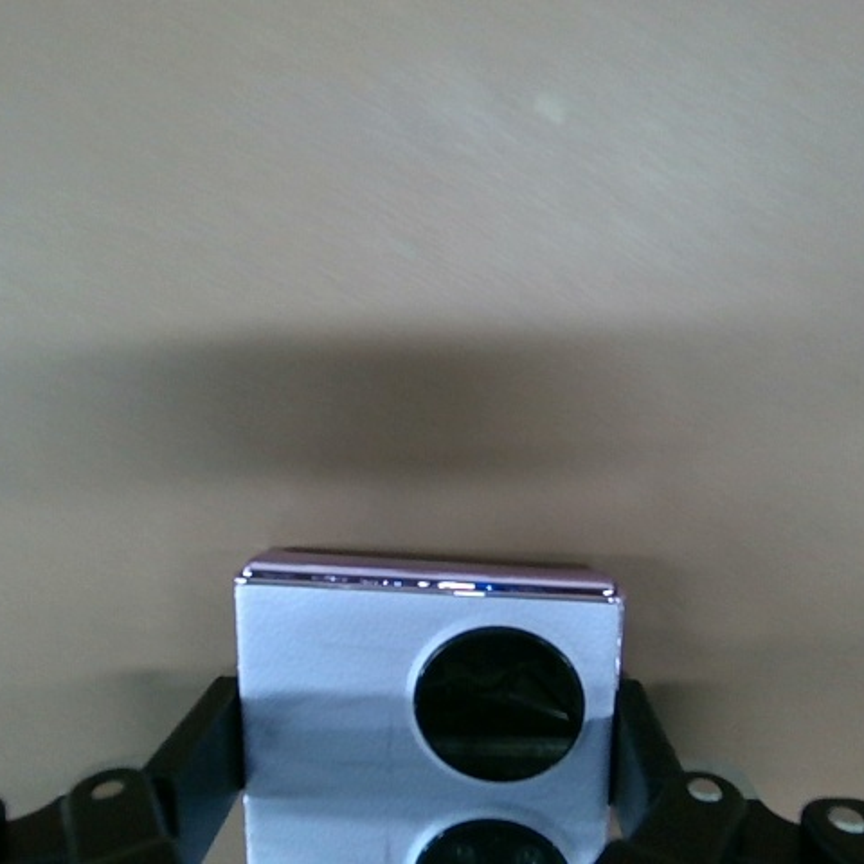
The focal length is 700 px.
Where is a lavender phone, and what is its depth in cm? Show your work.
Location: (429, 702)
Endpoints: (243, 706), (612, 706)
Apparent span = 612 - 243 = 369 px
Real span ≈ 7.1 cm
Distance from the camera = focal length × real span / apparent span = 700 × 7.1 / 369 = 13.5 cm
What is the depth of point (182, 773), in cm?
11.8
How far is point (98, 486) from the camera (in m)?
0.14
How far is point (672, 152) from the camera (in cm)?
12.3
